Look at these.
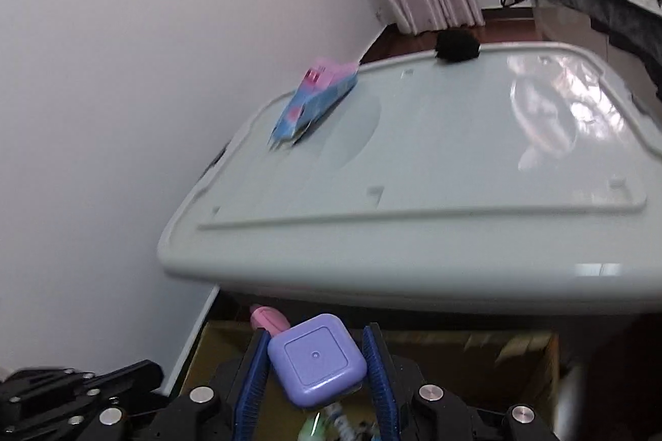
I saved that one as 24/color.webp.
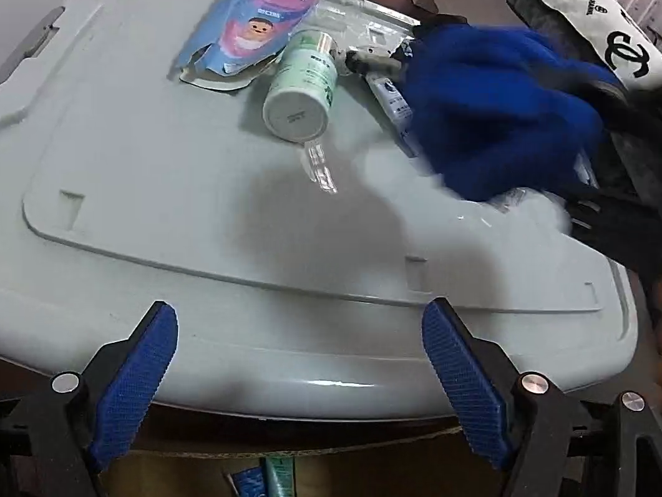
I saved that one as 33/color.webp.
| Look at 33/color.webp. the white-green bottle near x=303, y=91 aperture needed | 5 cm |
